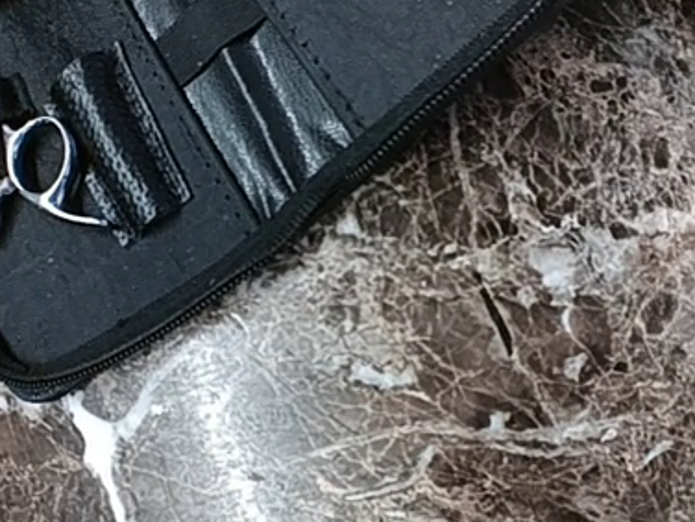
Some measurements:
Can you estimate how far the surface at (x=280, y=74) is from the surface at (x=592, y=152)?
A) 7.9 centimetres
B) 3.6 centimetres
A)
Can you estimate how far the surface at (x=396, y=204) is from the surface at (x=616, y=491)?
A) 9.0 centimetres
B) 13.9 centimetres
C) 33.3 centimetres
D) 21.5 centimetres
A)
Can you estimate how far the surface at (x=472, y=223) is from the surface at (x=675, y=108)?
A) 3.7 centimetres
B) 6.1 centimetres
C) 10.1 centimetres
B)
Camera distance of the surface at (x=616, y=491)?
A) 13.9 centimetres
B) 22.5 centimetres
A)
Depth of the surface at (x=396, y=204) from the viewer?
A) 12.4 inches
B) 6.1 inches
B)
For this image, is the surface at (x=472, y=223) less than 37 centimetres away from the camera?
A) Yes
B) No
A)
